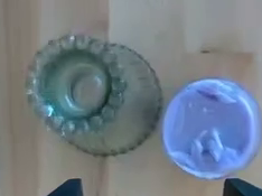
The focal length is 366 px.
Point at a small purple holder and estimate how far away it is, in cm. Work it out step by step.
Pixel: (210, 128)
Opposite edges: (211, 78), (211, 178)
Size in the image = 178 - 78 = 100 px
Real size ≈ 5.2 cm
Depth = focal length · real size / size in the image = 366 · 5.2 / 100 = 19.0 cm
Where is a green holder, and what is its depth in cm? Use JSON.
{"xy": [93, 92], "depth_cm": 13.7}
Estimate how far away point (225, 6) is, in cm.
22.2
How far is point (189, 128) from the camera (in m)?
0.191
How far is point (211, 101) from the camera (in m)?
0.189
